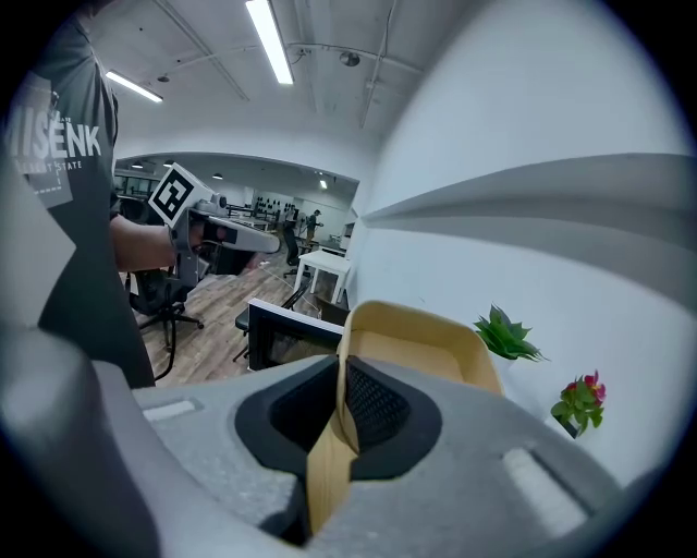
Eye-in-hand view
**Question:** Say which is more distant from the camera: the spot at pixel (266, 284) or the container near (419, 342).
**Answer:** the spot at pixel (266, 284)

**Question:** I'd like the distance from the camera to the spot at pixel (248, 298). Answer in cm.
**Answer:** ~208.0 centimeters

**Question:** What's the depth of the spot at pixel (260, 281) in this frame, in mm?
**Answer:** ~2638 millimeters

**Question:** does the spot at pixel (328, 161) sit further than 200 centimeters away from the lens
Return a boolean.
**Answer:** true

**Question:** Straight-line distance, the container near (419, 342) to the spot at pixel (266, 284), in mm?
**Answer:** ~2827 millimeters

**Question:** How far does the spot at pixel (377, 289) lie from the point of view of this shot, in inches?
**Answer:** ~60.1 inches

